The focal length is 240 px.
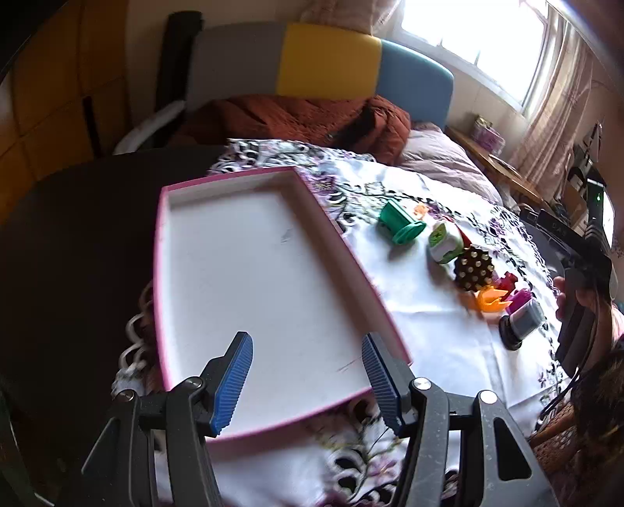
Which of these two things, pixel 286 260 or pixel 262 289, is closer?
pixel 262 289

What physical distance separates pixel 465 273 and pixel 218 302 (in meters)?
0.307

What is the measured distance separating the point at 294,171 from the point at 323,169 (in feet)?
0.331

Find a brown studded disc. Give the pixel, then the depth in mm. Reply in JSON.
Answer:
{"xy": [474, 270], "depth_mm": 270}

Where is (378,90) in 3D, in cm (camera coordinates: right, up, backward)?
(28.2, 72.2, -71.5)

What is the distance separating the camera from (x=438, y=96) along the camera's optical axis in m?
0.711

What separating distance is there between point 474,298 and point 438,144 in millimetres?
620

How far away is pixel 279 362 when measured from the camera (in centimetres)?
19.2

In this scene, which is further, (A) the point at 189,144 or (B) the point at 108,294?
(A) the point at 189,144

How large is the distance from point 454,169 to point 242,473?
0.817 metres

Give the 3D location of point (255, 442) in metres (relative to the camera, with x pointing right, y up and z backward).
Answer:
(-0.040, -0.132, -0.149)

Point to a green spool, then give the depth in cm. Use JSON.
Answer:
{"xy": [400, 224], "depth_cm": 30.4}

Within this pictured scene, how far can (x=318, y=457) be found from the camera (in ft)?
0.488

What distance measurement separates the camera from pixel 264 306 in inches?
8.72

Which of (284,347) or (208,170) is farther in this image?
(208,170)

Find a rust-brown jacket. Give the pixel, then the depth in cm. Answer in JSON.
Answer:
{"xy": [304, 117], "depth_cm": 63.5}

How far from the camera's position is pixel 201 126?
61.9cm

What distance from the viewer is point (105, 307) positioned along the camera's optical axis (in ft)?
0.626

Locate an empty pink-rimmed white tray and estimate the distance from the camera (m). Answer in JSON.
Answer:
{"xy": [187, 187], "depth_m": 0.281}

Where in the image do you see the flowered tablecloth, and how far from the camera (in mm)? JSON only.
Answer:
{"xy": [428, 339], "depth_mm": 228}

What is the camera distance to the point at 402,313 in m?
0.242

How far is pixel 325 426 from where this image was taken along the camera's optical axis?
0.548 feet
